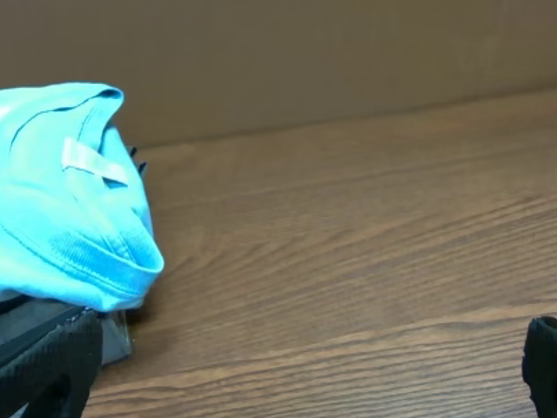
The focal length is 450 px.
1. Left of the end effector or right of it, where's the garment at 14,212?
left
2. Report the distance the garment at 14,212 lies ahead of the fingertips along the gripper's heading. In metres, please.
0.150 m
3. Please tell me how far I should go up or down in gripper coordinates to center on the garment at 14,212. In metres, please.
down by 0.061 m
